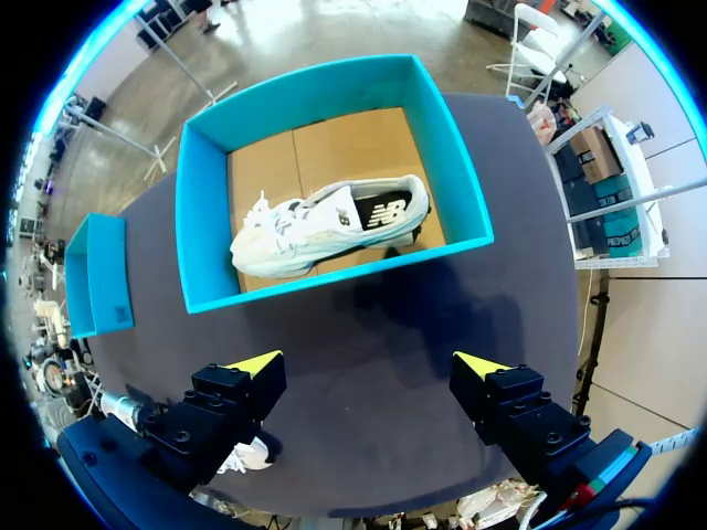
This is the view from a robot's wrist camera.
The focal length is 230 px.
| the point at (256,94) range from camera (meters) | 0.239 |
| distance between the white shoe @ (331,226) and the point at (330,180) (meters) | 0.149 |
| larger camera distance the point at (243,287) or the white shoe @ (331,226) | point at (243,287) |
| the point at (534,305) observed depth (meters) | 0.364 |
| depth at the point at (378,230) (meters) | 0.269 |
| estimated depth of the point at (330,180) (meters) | 0.359 |
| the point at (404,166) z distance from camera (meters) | 0.360 |
